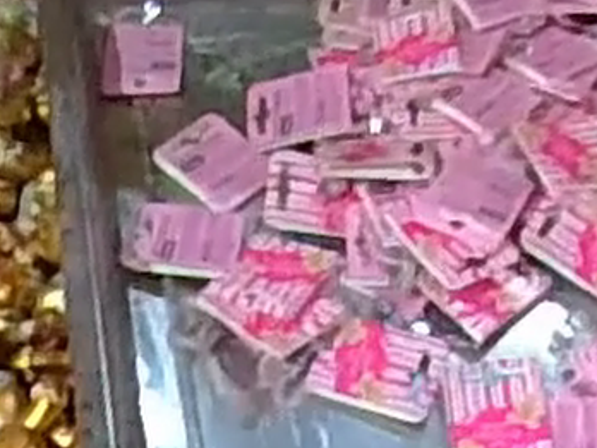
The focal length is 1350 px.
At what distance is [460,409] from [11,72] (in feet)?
1.178

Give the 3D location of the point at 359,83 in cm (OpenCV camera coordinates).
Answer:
(3.4, -7.8, 74.8)

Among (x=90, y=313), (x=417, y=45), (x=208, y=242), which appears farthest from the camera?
(x=417, y=45)

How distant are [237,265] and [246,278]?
1.1cm

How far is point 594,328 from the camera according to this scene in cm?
66.5

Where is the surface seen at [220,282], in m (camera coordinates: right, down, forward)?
(-0.038, 0.029, 0.660)

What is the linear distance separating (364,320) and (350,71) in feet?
0.528

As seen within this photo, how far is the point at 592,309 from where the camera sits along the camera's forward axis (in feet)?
2.214

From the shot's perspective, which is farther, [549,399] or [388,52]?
[388,52]

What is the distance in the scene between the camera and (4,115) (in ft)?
2.674

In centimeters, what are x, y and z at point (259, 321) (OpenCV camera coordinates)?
(-1.9, 4.7, 64.8)

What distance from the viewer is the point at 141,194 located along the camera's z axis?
0.712m

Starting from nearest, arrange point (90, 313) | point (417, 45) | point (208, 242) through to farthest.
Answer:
point (90, 313) → point (208, 242) → point (417, 45)

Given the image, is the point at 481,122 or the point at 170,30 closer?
the point at 481,122

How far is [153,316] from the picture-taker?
2.169 ft

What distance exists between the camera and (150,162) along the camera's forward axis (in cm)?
73.1

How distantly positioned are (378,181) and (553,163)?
3.49 inches

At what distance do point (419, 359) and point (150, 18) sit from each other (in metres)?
0.285

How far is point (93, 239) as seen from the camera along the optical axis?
0.651m

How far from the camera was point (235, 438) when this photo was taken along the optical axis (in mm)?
622

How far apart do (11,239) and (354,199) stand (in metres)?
0.222

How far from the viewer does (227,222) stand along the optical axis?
696 mm

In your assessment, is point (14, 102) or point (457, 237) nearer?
point (457, 237)
